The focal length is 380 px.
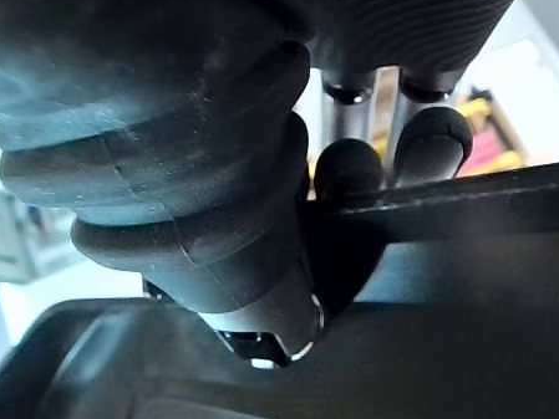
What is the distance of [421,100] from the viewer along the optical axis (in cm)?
11.8

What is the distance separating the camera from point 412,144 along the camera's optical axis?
11.9cm

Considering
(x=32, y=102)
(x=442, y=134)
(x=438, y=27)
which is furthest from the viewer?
(x=442, y=134)

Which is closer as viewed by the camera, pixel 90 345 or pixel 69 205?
pixel 69 205

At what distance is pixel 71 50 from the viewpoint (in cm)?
4.7

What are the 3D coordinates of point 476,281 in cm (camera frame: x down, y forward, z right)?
(2.0, 10.1, 5.4)

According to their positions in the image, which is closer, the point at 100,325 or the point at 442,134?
the point at 442,134

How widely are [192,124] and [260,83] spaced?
0.53 inches

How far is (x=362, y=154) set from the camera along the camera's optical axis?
12.2cm

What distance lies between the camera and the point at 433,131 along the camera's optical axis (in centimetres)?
11.6

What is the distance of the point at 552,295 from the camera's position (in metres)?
0.094

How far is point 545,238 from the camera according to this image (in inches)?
3.65

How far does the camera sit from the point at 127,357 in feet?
0.518

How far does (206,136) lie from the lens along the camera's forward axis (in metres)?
0.059

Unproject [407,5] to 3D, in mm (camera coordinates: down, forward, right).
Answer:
(-39, 72, 24)

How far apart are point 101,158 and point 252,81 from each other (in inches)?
1.06

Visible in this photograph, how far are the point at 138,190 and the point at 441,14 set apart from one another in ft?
0.222

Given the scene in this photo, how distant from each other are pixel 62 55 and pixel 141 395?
137 millimetres

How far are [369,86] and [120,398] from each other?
15.1cm

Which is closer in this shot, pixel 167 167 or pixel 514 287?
pixel 167 167

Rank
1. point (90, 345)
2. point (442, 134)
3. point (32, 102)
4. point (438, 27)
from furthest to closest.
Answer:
point (90, 345)
point (442, 134)
point (438, 27)
point (32, 102)

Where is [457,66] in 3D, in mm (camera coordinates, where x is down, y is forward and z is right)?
(-40, 105, 50)
